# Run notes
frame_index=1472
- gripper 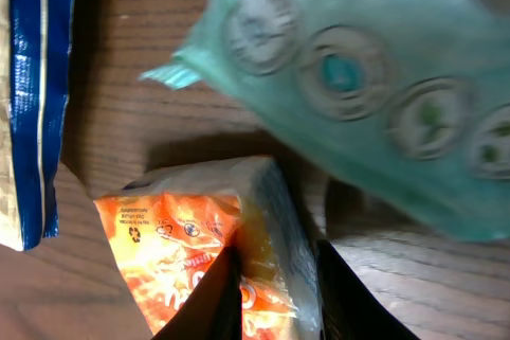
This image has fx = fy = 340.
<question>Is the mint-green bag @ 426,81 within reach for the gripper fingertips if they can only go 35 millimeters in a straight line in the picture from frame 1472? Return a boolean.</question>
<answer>false</answer>
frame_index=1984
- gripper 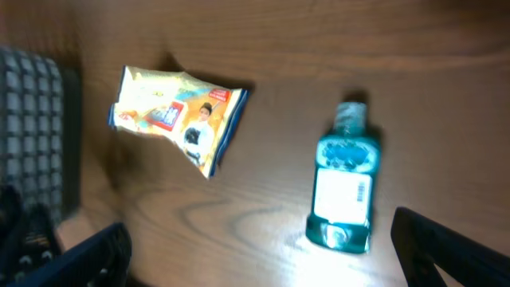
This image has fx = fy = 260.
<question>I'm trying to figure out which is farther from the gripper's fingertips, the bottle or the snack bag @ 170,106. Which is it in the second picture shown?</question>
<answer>snack bag</answer>
